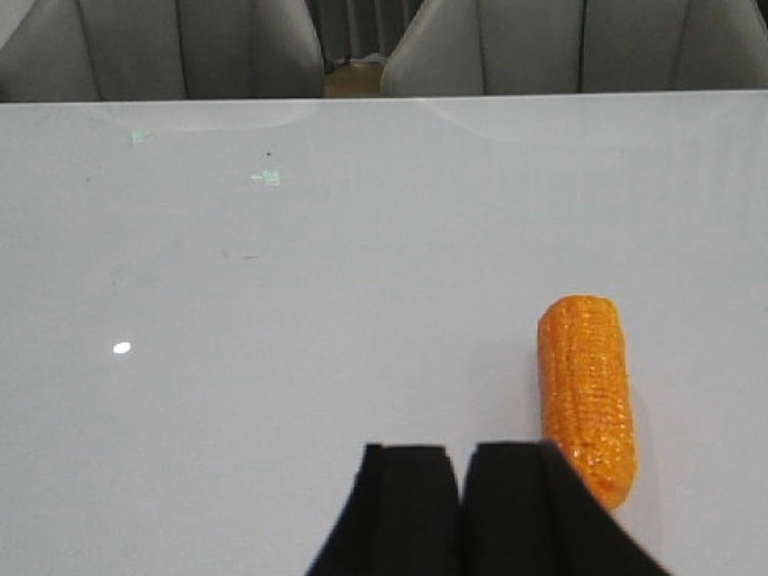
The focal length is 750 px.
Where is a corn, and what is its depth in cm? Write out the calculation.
Position in the image: (585, 404)
Edges: (540, 407), (629, 399)
Apparent size = sqrt((629 - 540)^2 + (407 - 399)^2) = 89 px
Actual size ≈ 3.9 cm
Distance from the camera = focal length * actual size / apparent size = 750 * 3.9 / 89 = 32.9 cm
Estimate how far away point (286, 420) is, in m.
0.385
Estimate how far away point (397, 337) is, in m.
0.445
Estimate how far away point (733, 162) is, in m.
0.645
